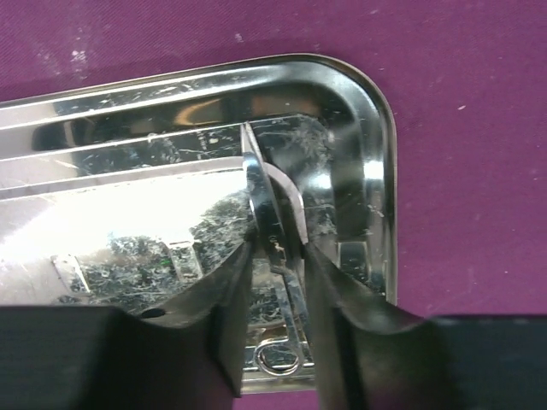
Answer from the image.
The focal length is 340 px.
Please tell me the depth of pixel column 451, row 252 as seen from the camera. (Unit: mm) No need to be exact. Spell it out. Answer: one hundred forty-seven millimetres
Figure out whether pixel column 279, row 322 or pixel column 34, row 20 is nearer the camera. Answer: pixel column 34, row 20
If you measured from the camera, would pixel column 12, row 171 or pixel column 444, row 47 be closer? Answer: pixel column 444, row 47
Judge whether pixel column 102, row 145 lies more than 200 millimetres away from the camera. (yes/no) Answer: no
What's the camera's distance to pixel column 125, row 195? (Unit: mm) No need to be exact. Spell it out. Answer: one hundred forty-two millimetres
